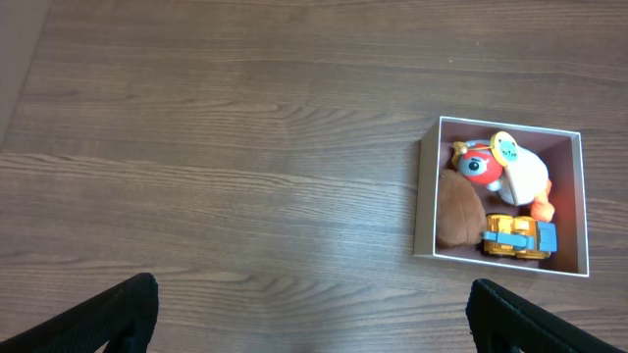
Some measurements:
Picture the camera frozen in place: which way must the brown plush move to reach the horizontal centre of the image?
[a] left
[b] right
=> a
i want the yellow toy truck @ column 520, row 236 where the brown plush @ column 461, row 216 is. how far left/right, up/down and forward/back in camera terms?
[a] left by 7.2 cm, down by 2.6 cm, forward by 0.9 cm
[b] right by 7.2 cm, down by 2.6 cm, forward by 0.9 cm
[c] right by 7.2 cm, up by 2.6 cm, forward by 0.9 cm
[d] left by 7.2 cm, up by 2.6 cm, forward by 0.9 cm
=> d
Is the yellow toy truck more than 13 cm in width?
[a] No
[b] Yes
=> a
